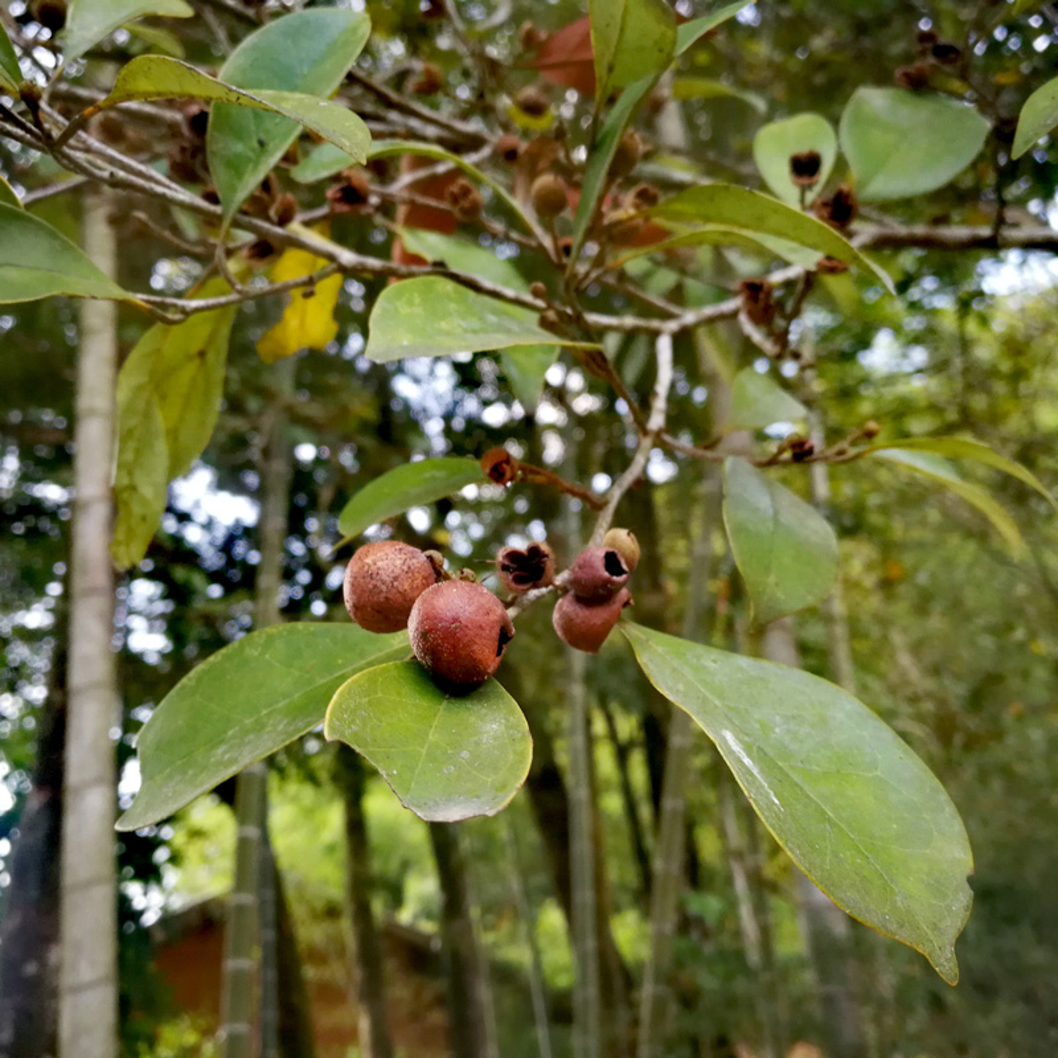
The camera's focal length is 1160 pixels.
What's the camera depth reading for the round brown fruit seen at (x=386, y=585)?

22.1 cm.

Range to the green leaf seen at (x=828, y=788)?

21.5 cm.

Looking at this photo, what's the depth of the brown seed capsule seen at (x=459, y=632)?

20.5 cm.

From the brown seed capsule seen at (x=459, y=632), how far is the spot at (x=333, y=651)?

4.8 cm.

What's the spatial distance between the cluster of brown fruit seen at (x=475, y=611) and the green leaf seen at (x=828, y=788)?

7.4 cm.

